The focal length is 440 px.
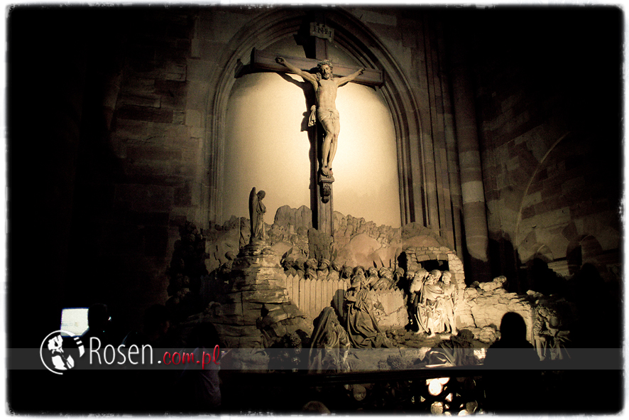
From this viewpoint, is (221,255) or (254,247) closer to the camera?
(254,247)

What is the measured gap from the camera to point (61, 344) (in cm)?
311

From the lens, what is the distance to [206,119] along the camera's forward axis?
8391mm

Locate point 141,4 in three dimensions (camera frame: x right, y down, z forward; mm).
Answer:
(-3336, -3960, 8477)

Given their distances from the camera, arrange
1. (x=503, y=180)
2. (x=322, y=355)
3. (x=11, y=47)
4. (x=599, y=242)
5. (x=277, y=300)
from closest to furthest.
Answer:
(x=11, y=47)
(x=322, y=355)
(x=277, y=300)
(x=599, y=242)
(x=503, y=180)

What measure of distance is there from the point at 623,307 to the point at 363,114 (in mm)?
6085

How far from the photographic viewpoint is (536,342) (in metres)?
6.23

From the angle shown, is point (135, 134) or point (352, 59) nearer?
point (135, 134)

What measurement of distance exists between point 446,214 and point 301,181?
3.18 meters

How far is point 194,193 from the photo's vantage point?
786 centimetres

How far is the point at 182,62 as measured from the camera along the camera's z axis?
8.48 m

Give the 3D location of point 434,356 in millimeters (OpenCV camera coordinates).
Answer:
(1628, 1990, 5977)

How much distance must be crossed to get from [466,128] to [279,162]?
168 inches

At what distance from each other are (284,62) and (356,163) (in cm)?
258

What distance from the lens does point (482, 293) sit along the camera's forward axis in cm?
733

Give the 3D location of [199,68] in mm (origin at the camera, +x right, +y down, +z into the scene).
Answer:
(-2243, -2764, 8594)

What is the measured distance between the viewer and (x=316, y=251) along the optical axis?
805 cm

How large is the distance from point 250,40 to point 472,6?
17.1 ft

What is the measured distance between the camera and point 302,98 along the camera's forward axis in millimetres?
9578

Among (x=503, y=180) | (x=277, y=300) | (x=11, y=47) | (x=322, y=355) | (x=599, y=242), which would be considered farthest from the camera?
(x=503, y=180)

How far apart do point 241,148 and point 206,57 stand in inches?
75.4

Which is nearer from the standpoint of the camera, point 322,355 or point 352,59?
point 322,355

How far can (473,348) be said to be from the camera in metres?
6.26
